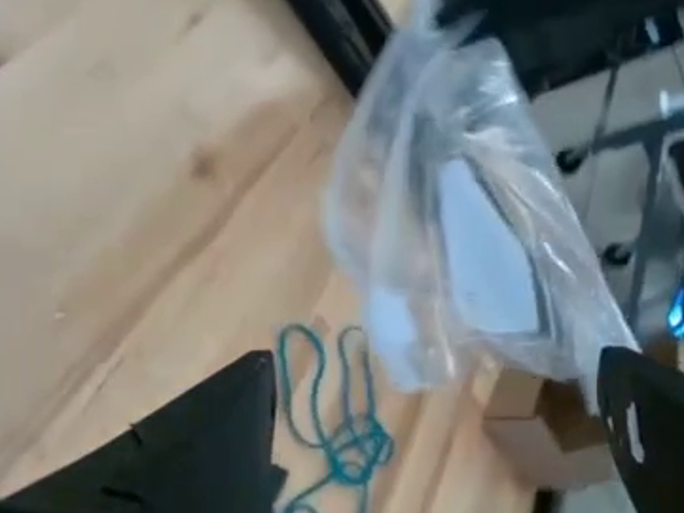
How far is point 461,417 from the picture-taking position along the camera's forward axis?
0.51m

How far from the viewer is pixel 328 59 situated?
0.47 meters

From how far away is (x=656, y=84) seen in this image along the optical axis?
3615 mm

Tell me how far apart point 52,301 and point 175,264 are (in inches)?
2.71

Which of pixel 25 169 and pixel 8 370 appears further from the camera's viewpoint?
pixel 25 169

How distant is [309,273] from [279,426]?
10.3cm

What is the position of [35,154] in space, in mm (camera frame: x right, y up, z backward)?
(-145, 48, -303)

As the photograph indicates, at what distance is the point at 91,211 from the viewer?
0.32 meters

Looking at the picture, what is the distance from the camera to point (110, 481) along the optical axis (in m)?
0.06

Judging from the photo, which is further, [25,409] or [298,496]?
[298,496]

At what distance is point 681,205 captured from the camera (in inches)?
86.97

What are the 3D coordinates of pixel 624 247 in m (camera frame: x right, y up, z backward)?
(1.258, 0.043, -2.658)

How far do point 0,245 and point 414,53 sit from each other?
210mm

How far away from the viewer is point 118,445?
0.07 metres

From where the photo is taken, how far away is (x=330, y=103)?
46.4cm

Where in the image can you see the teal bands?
(328, 442)

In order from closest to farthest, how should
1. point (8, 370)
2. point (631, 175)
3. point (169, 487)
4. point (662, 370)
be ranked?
1. point (169, 487)
2. point (662, 370)
3. point (8, 370)
4. point (631, 175)

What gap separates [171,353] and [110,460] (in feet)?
0.91
